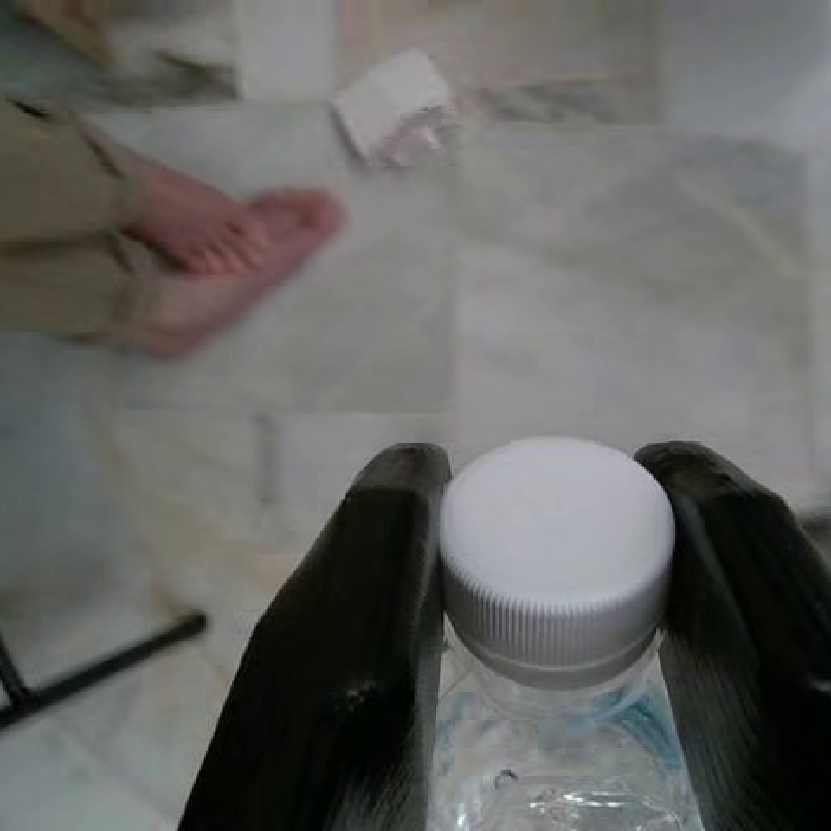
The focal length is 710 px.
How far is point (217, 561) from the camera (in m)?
0.769
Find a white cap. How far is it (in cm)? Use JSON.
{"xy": [554, 535], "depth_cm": 7.8}
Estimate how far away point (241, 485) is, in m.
0.761
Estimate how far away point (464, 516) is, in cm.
8.1
